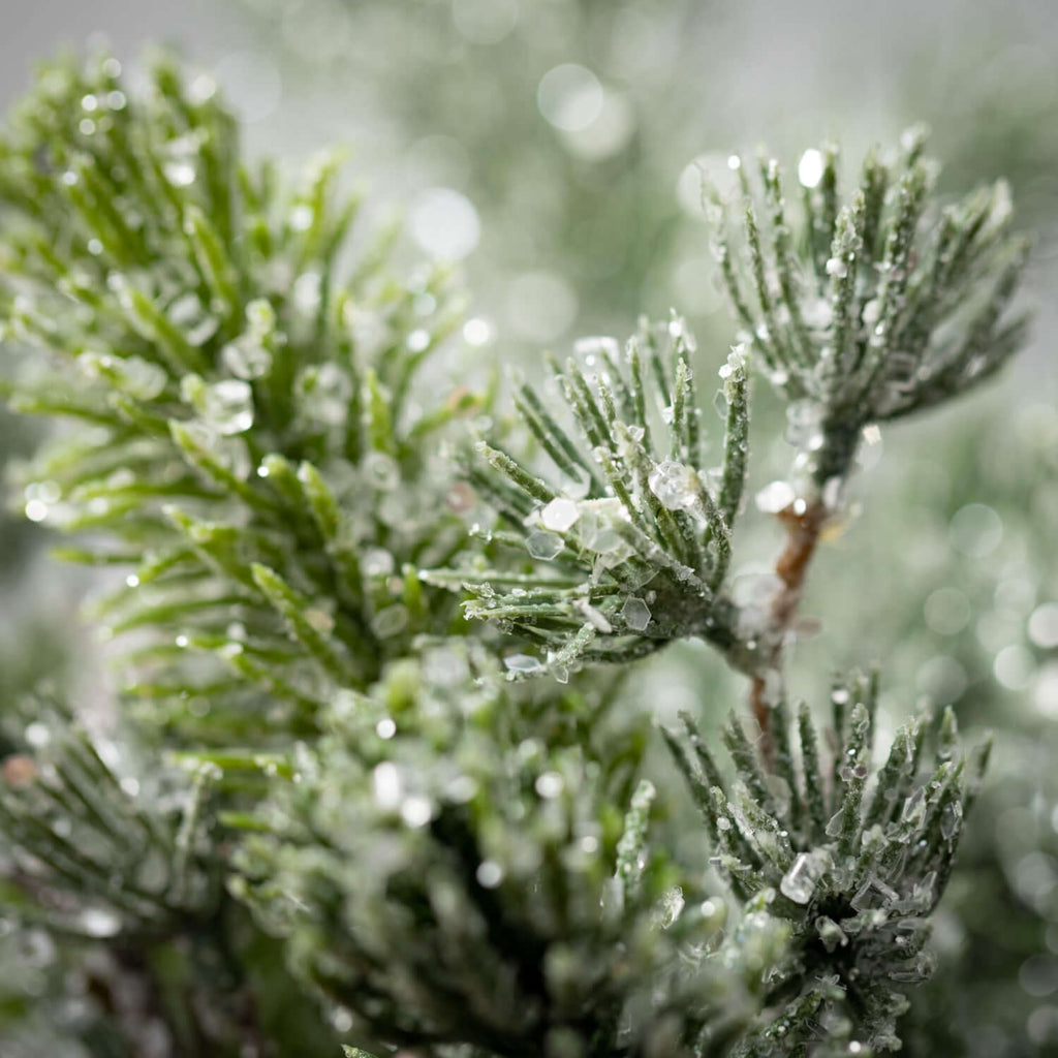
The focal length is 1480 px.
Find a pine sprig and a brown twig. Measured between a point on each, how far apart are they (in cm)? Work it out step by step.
Pine sprig: at (614, 509), depth: about 10.2 cm
Brown twig: at (785, 608), depth: about 11.6 cm
Offset in the image plane: about 1.6 cm
Depth offset = 11.6 - 10.2 = 1.4 cm
Distance = sqrt(offset in the image plane^2 + depth offset^2) = sqrt(1.6^2 + 1.4^2) = 2.1 cm
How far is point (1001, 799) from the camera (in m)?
0.156
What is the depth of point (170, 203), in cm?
13.2
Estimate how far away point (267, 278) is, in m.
0.133
